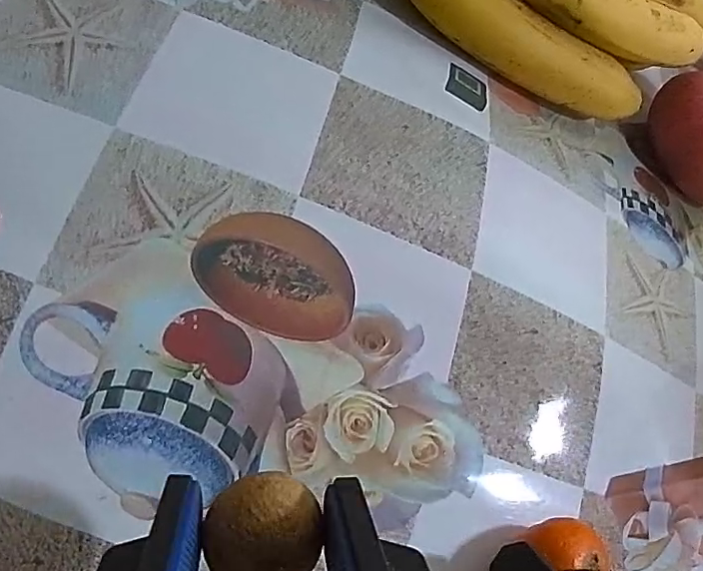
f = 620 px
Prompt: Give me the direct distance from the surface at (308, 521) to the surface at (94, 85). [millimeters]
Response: ~159 millimeters

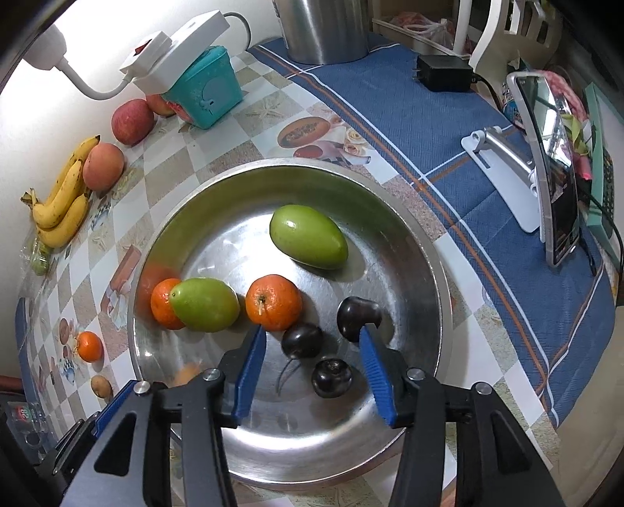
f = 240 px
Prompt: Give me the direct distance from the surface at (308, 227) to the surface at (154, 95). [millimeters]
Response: ~313 millimeters

